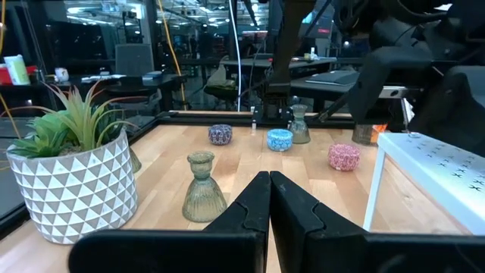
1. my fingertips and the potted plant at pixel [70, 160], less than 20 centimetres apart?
No.
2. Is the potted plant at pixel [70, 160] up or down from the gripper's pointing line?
Down.
